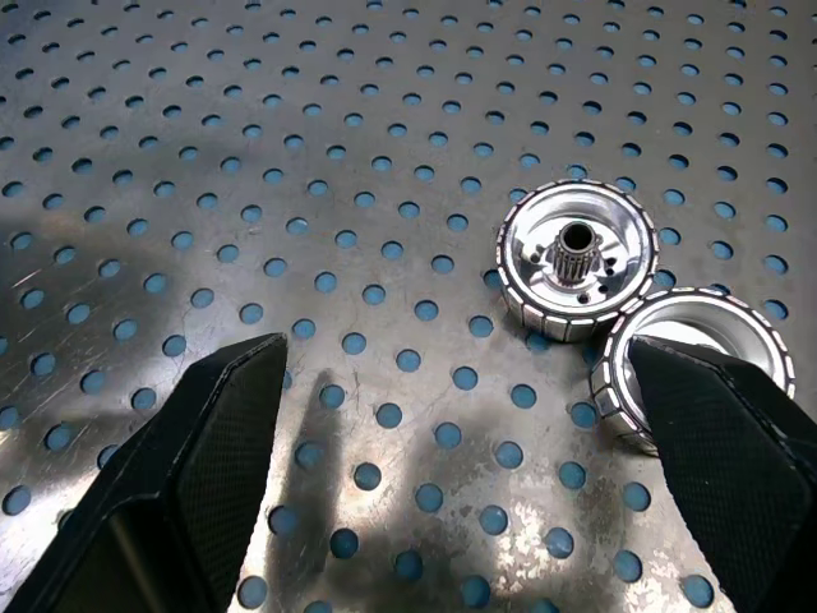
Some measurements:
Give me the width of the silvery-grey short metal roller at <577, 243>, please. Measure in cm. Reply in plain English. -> The span of the silvery-grey short metal roller at <577, 243> from edge to edge is 4.4 cm.
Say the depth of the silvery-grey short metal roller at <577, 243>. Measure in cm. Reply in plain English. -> The estimated depth of the silvery-grey short metal roller at <577, 243> from the camera is 12.7 cm.
